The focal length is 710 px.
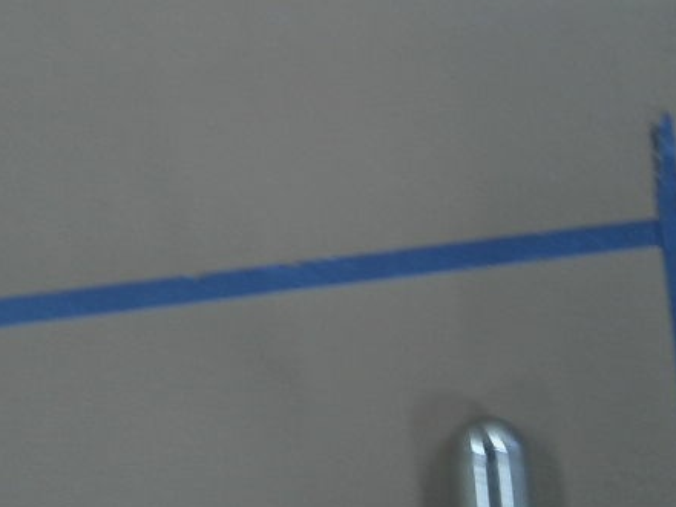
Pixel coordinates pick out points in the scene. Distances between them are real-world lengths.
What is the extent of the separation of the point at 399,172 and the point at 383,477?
0.360 feet

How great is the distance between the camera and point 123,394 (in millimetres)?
257

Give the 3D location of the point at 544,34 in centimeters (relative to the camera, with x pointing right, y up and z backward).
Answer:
(7.7, 8.2, -26.2)

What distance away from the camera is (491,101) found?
0.261 m

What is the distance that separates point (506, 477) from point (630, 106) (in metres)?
0.142

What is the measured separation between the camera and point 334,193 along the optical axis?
0.260 metres

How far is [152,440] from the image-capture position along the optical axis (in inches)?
10.08

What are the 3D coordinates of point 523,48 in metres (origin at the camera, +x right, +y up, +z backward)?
(0.069, 0.076, -0.262)

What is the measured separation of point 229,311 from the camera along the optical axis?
0.258 m

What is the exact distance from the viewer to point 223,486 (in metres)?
0.255

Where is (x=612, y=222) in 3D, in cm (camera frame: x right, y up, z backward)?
(10.1, 1.1, -25.8)

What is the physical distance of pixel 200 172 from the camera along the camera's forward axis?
0.856ft

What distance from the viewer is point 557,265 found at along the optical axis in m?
0.257

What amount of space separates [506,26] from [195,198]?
0.131 m

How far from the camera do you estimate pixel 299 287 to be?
25.8 cm

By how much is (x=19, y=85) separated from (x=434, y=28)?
0.153 meters

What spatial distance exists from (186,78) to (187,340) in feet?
0.313

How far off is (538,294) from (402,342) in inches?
2.07
